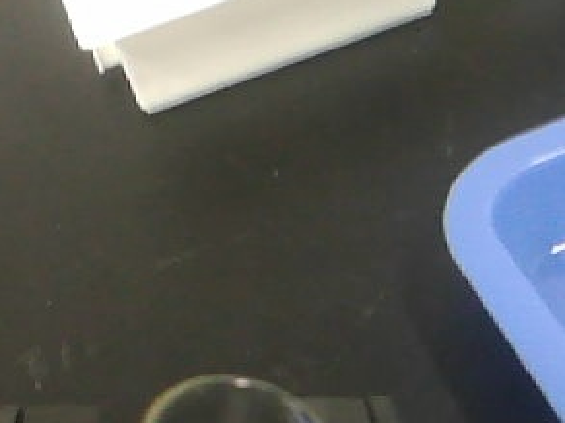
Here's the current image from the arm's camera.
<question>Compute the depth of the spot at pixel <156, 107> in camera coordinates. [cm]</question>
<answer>The camera is 38.7 centimetres from the spot at pixel <156, 107>.</answer>
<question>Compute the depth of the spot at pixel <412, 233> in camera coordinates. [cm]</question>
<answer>The camera is 32.4 centimetres from the spot at pixel <412, 233>.</answer>
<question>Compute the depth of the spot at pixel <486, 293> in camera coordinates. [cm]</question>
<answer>The camera is 25.7 centimetres from the spot at pixel <486, 293>.</answer>
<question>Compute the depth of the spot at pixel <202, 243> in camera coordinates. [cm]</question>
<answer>The camera is 34.1 centimetres from the spot at pixel <202, 243>.</answer>
